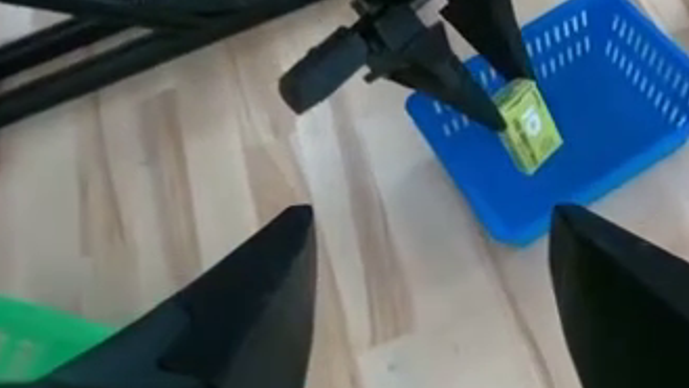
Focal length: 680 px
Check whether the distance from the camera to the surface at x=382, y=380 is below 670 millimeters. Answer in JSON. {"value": true}
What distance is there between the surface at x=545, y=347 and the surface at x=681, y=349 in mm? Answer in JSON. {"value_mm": 334}
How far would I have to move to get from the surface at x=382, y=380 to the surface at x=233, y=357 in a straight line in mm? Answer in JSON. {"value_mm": 360}
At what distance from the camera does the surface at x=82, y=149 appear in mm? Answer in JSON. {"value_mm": 557}
